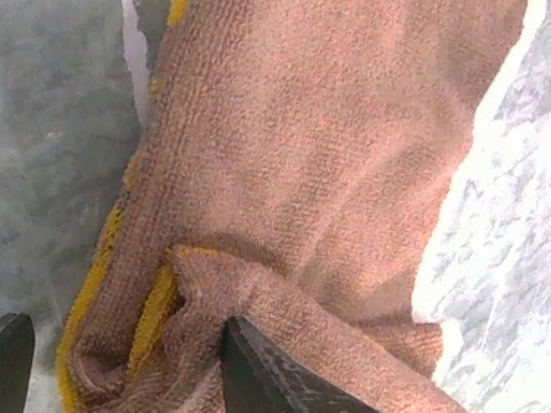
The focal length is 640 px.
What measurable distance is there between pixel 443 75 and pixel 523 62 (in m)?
0.076

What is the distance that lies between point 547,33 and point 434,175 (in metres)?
0.102

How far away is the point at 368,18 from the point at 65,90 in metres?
0.082

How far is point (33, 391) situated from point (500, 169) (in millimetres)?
196

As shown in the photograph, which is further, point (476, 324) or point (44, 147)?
point (476, 324)

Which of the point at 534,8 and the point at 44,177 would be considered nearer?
the point at 44,177

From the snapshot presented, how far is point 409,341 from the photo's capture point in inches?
7.79

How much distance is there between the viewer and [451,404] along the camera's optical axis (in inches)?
7.65

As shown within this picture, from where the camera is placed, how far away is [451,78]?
200 millimetres

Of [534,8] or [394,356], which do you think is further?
[534,8]

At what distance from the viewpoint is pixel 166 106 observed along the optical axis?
0.141 m

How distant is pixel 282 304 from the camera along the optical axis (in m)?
0.159

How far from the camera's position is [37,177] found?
13.7 centimetres

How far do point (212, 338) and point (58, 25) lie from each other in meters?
0.078

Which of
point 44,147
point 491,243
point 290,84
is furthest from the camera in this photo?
point 491,243

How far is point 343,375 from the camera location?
16.9 centimetres

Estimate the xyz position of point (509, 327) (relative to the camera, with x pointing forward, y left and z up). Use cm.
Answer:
(30.8, -10.3, -5.5)

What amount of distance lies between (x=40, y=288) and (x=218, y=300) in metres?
0.042

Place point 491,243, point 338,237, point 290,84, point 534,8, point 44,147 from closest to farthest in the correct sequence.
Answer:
point 44,147 < point 290,84 < point 338,237 < point 534,8 < point 491,243

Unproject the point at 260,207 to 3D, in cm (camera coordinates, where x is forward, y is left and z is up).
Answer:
(16.3, 0.4, -0.1)

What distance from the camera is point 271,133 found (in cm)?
16.0

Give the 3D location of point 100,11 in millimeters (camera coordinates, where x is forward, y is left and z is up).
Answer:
(139, 39, 43)

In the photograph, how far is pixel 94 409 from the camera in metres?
0.144
